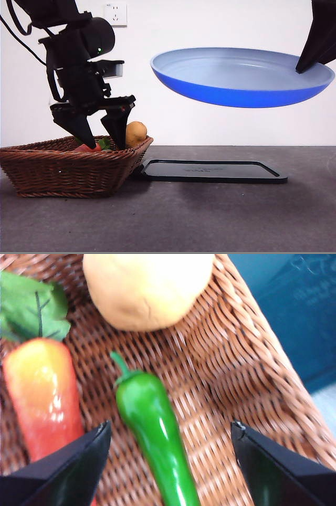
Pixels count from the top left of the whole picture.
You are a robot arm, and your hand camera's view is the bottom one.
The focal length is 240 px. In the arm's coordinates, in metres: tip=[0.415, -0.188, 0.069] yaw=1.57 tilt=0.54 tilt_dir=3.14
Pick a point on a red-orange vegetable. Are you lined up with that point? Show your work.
Red-orange vegetable: pixel (42, 396)
Going straight down, the gripper lands at: (172, 428)
Offset right in the image: about -0.075 m
Offset up in the image: about 0.019 m
Image right, in the arm's axes = (cos(yaw), sin(yaw)) = (cos(1.57), sin(1.57)) = (0.001, 1.000)
Image up, in the arm's axes = (-sin(yaw), cos(yaw)) = (-1.000, 0.001)
Move = offset right * image right + offset up * image up = -0.075 * (0.001, 1.000) + 0.019 * (-1.000, 0.001) = (-0.019, -0.075) m
Goal = tip + move = (0.415, -0.188) + (-0.019, -0.075) = (0.396, -0.263) m
Distance to move = sqrt((-0.019)^2 + (-0.075)^2) = 0.077 m
Lined up (within 0.02 m)? 0.077 >= 0.02, so no
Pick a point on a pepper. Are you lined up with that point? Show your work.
Pepper: pixel (153, 438)
Going straight down, the gripper lands at: (172, 428)
Offset right in the image: about -0.012 m
Offset up in the image: about -0.006 m
Image right, in the arm's axes = (cos(yaw), sin(yaw)) = (cos(1.57), sin(1.57)) = (0.001, 1.000)
Image up, in the arm's axes = (-sin(yaw), cos(yaw)) = (-1.000, 0.001)
Move = offset right * image right + offset up * image up = -0.012 * (0.001, 1.000) + (-0.006) * (-1.000, 0.001) = (0.006, -0.012) m
Goal = tip + move = (0.415, -0.188) + (0.006, -0.012) = (0.421, -0.200) m
Distance to move = sqrt(0.006^2 + (-0.012)^2) = 0.013 m
Lined up (within 0.02 m)? 0.013 < 0.02, so yes
